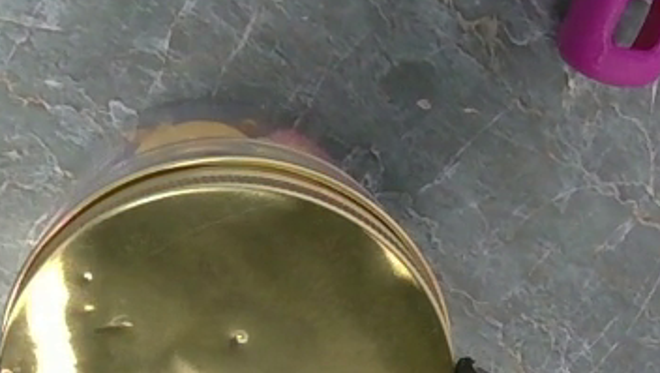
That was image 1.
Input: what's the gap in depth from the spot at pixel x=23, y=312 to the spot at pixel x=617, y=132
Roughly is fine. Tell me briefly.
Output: My estimate is 0.09 m.
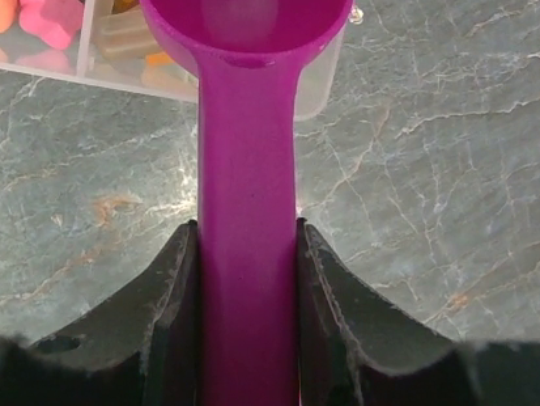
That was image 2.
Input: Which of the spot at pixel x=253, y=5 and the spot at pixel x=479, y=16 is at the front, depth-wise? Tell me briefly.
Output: Pretty sure it's the spot at pixel x=253, y=5.
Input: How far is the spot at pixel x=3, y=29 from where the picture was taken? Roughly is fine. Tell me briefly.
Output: I'd say 0.17 m.
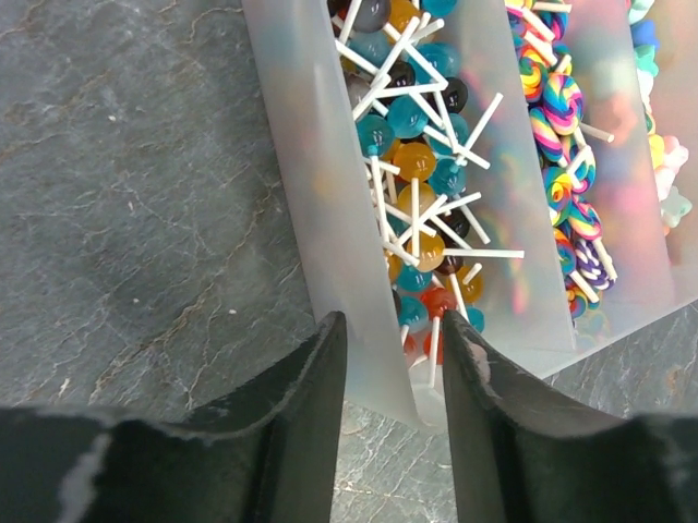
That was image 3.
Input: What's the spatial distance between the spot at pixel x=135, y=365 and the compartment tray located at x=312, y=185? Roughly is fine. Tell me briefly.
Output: Somewhere around 0.08 m.
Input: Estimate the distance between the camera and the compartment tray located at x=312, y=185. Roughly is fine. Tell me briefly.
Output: Somewhere near 0.15 m.
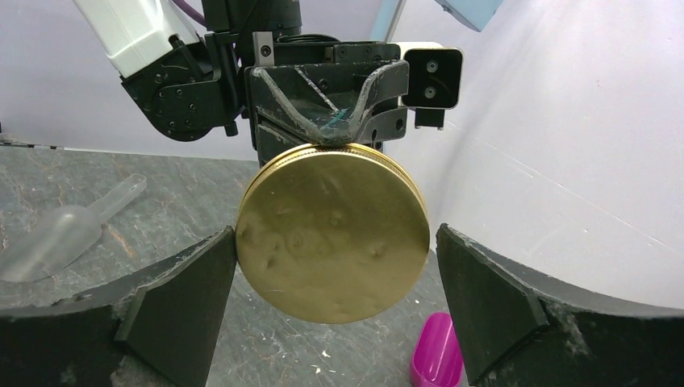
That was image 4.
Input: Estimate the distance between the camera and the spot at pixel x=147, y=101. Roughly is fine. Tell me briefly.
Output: The depth is 0.27 m.
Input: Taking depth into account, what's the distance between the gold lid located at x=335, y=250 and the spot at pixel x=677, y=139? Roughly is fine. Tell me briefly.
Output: I get 0.56 m.
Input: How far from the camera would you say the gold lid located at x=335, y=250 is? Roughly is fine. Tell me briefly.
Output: Somewhere near 0.14 m.
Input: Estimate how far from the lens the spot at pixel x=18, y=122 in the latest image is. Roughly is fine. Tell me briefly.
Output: It's about 0.62 m away.
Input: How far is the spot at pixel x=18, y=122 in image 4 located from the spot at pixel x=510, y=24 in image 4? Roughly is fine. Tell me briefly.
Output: 0.90 m
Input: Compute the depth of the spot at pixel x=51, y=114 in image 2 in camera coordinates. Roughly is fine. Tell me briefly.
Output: 0.21 m, roughly.
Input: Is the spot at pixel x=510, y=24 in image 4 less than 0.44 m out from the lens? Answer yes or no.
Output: no
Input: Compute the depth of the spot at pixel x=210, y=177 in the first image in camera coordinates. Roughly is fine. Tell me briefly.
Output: Roughly 0.13 m.
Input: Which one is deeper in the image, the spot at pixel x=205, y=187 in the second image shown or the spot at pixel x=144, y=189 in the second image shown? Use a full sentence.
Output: It's the spot at pixel x=144, y=189 in the second image shown.
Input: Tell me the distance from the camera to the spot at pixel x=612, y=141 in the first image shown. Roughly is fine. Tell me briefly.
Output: It's roughly 0.22 m from the lens.
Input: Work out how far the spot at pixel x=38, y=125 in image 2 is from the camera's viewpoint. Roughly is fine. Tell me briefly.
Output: 0.21 m or so.
